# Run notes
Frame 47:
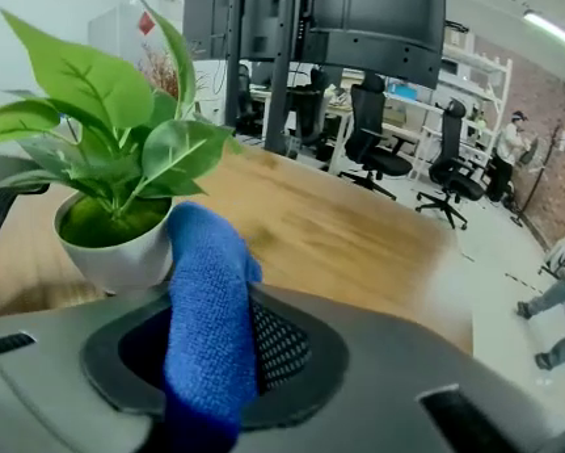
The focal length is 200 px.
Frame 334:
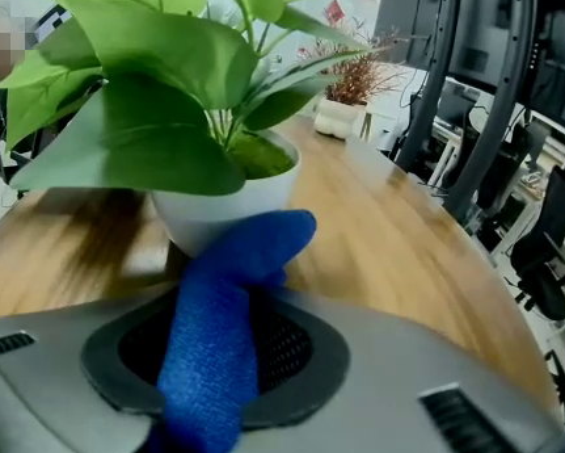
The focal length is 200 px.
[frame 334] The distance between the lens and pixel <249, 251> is 100 mm.
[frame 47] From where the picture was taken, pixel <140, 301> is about 71 mm away.
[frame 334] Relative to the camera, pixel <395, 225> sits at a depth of 250 mm.
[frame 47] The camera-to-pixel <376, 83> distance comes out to 1596 mm.
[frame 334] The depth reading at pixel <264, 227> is 106 mm.
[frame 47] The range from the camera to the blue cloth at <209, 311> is 80 mm.
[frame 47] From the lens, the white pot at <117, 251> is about 105 mm away.
